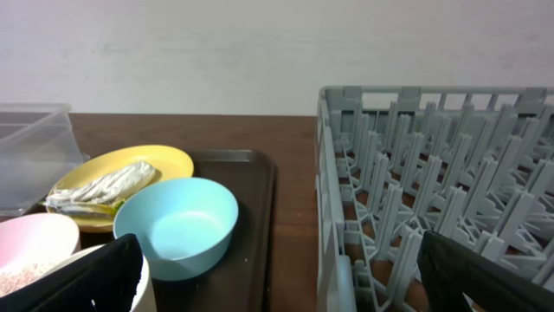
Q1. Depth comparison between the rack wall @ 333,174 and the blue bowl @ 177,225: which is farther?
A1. The blue bowl is deeper.

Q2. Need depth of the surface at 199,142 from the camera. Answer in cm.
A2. Its depth is about 51.2 centimeters.

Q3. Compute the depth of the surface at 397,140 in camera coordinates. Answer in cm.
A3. About 41.2 centimeters.

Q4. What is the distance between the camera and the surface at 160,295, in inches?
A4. 10.2 inches.

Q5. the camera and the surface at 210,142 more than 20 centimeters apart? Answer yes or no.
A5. yes

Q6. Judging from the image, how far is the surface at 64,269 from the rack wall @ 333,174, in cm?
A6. Just about 21.1 centimeters.

